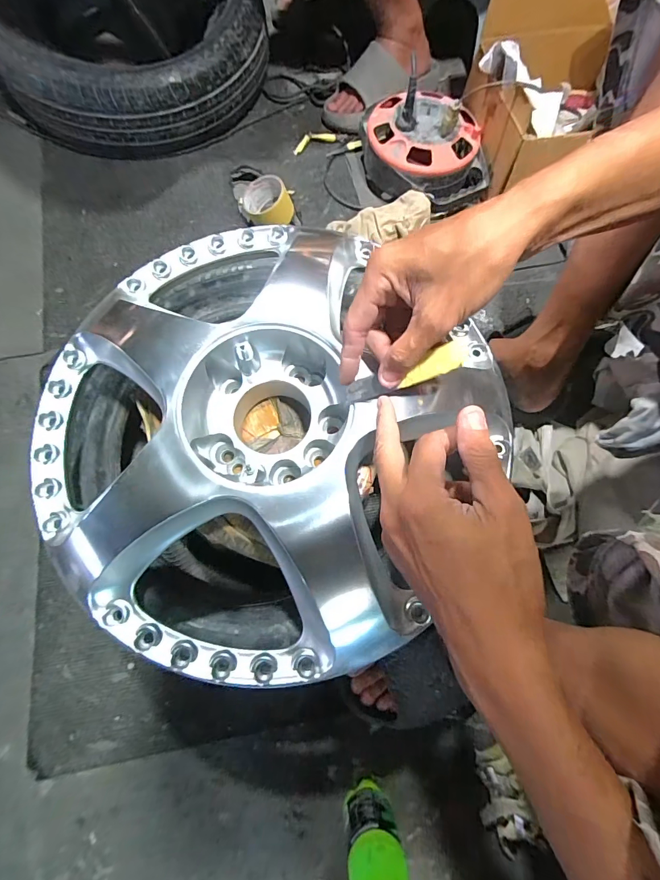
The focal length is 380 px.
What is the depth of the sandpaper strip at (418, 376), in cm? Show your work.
Edge pixels: (346, 401), (465, 350)
Actual size ≈ 10.3 cm
Size in pixels = √((465 - 346)² + (401 - 350)²) = 129 px
Distance from the camera = focal length · actual size / size in pixels = 380 · 10.3 / 129 = 30.3 cm
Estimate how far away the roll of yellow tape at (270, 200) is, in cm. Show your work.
Edge pixels: (239, 207), (294, 207)
Actual size ≈ 10.5 cm
Size in pixels = 294 - 239 = 55 px
Distance from the camera = focal length · actual size / size in pixels = 380 · 10.5 / 55 = 72.5 cm
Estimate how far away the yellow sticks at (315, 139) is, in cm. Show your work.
Edge pixels: (293, 150), (336, 135)
Actual size ≈ 9.6 cm
Size in pixels = √((336 - 293)² + (150 - 135)²) = 46 px
Distance from the camera = focal length · actual size / size in pixels = 380 · 9.6 / 46 = 79.3 cm
